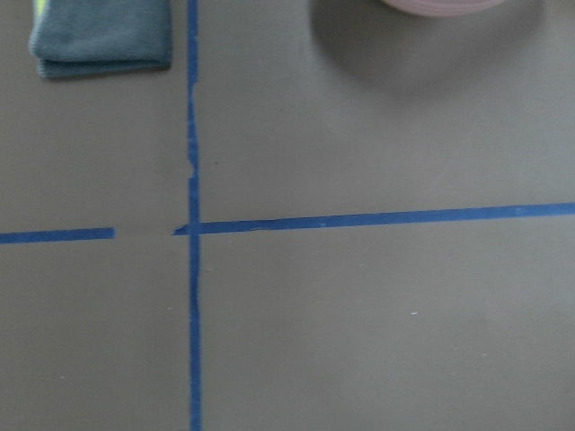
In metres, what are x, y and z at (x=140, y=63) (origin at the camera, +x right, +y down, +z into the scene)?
(-0.134, -0.137, 0.376)

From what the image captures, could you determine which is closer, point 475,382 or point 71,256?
point 475,382

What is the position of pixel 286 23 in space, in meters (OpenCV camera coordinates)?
(-0.002, -0.172, 0.375)

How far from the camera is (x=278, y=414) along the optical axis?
1.153ft

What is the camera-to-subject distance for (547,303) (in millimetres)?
347

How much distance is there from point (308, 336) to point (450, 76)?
0.845 feet

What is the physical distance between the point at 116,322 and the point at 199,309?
7.4cm

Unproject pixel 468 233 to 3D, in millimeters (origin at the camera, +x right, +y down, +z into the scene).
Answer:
(153, 17, 354)

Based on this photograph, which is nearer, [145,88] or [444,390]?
[444,390]

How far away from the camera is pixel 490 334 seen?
34.8cm

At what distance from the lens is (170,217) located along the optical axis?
1.207 feet

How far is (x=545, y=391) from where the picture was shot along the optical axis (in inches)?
13.46

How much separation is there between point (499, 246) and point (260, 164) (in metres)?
0.217

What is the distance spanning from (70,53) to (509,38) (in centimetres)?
39.1

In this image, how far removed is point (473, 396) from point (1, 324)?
41.4 centimetres

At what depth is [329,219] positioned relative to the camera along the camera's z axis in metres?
0.361

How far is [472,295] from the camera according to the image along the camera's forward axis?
35.0 centimetres

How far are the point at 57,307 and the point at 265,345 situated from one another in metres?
0.188

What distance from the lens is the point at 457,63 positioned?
364 millimetres

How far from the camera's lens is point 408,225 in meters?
0.357
